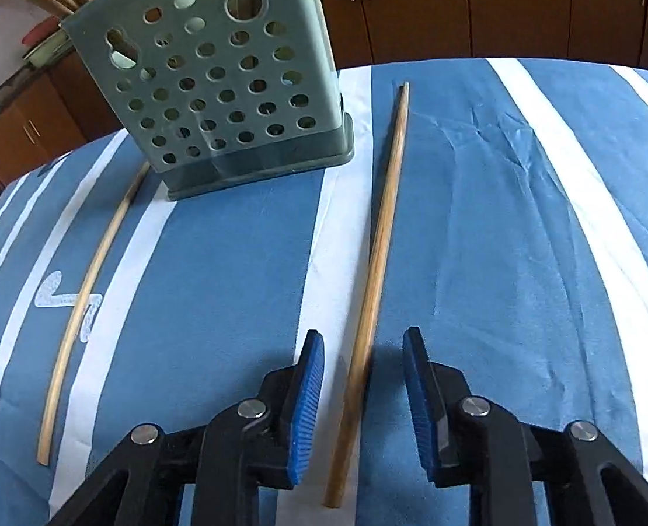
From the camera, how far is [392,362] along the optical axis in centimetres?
12.7

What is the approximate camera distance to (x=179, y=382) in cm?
14.4

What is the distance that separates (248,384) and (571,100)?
0.890ft

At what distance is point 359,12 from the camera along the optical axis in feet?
3.369

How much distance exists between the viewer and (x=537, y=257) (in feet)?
0.441

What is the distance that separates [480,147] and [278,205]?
0.119m

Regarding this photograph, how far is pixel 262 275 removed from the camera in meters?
0.168

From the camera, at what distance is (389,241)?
16.0 centimetres

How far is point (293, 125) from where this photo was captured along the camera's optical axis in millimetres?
184

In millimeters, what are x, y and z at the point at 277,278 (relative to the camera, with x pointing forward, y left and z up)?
(164, 21, -7)

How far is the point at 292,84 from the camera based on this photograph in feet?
0.538

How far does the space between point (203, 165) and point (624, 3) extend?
157.6 centimetres

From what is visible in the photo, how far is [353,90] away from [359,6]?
1.061m

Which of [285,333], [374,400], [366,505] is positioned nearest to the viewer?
[366,505]

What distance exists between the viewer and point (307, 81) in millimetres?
162

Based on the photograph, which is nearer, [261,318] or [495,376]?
[495,376]

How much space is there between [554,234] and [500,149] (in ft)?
0.217

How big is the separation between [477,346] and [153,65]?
196mm

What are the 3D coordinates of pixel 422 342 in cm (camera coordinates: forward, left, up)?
(10.9, -3.1, -2.5)

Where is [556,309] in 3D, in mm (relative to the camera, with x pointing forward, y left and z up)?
(119, -90, -19)

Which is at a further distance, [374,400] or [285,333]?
[285,333]

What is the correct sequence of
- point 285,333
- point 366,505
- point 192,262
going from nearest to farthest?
point 366,505 < point 285,333 < point 192,262

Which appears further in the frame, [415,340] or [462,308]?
[462,308]
